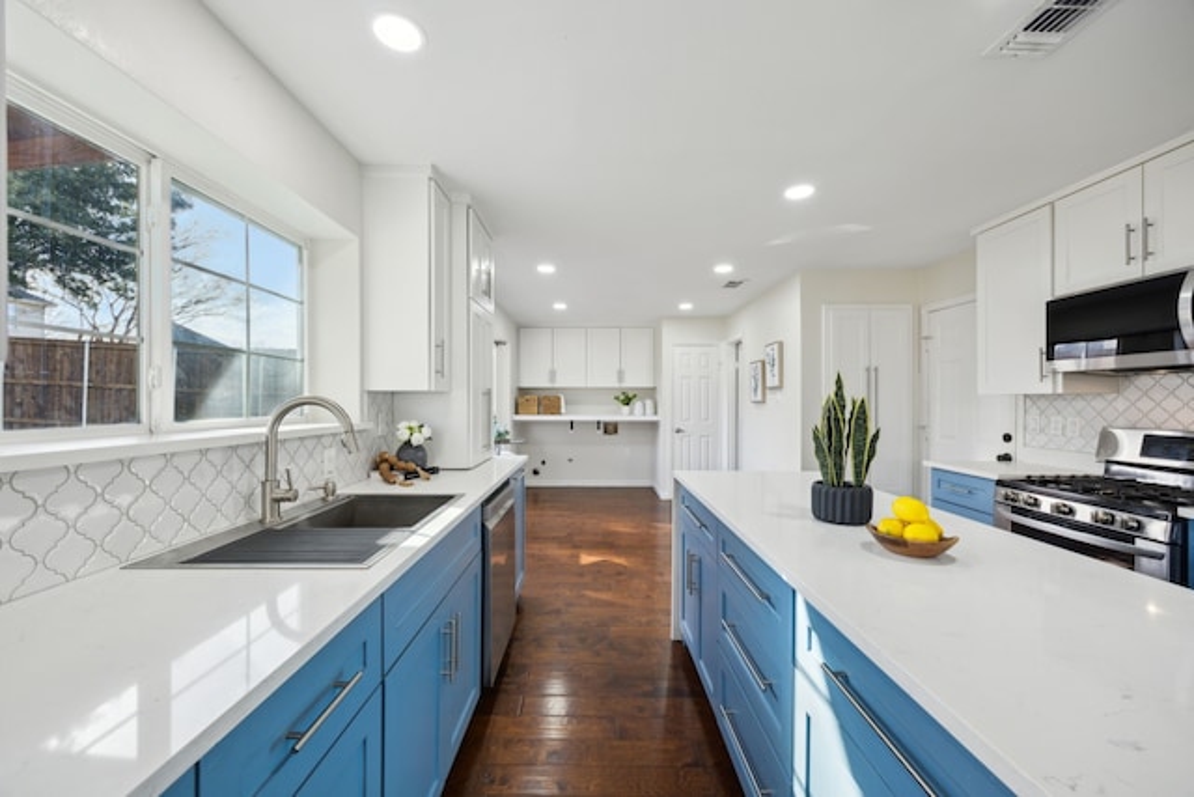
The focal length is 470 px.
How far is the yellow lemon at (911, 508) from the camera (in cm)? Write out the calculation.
Endpoints: (891, 511), (929, 511)
Physical size ≈ 9.3 cm
Apparent size = 929 - 891 = 38 px
Depth = focal length · physical size / apparent size = 470 · 9.3 / 38 = 115.0 cm
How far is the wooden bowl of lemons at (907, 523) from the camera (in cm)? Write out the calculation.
Endpoints: (892, 500), (944, 553)
Physical size ≈ 17.4 cm
Apparent size = √((944 - 892)² + (553 - 500)²) = 74 px
Depth = focal length · physical size / apparent size = 470 · 17.4 / 74 = 110.5 cm
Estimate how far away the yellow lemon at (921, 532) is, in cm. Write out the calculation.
Endpoints: (902, 533), (941, 534)
Physical size ≈ 9.1 cm
Apparent size = √((941 - 902)² + (534 - 533)²) = 39 px
Depth = focal length · physical size / apparent size = 470 · 9.1 / 39 = 109.7 cm
